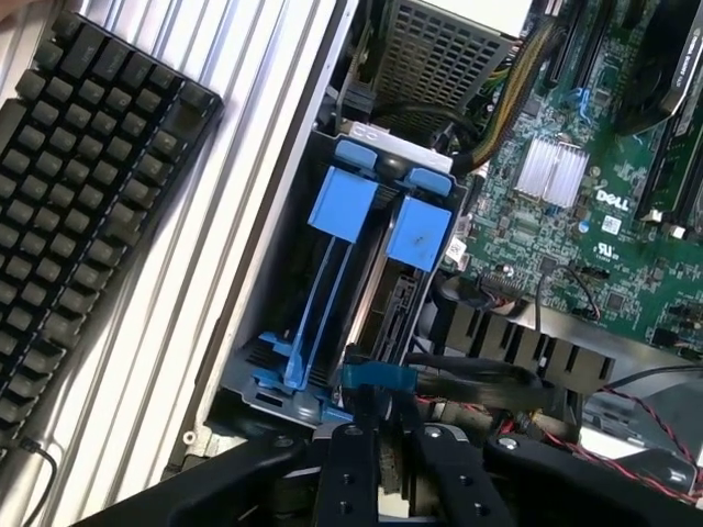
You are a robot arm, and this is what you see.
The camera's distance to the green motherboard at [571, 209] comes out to 323 mm.
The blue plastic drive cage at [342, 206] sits 178 mm from the camera.
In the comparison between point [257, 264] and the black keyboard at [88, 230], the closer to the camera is point [257, 264].
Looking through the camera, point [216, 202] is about 336 mm away.
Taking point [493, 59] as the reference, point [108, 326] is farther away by 142 mm.
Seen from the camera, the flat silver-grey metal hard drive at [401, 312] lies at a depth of 186 mm.
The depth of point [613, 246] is 325 mm.
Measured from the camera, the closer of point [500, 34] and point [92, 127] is point [500, 34].
